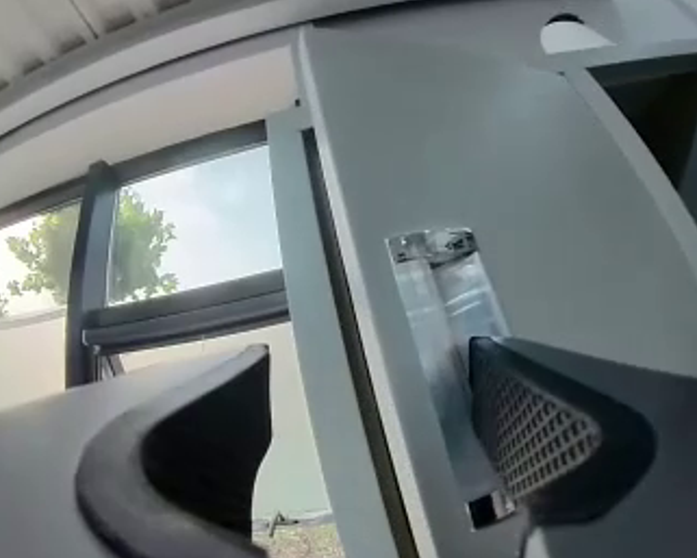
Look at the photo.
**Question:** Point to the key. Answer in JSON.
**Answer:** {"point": null}

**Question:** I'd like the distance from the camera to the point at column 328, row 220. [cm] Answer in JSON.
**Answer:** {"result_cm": 22.6}

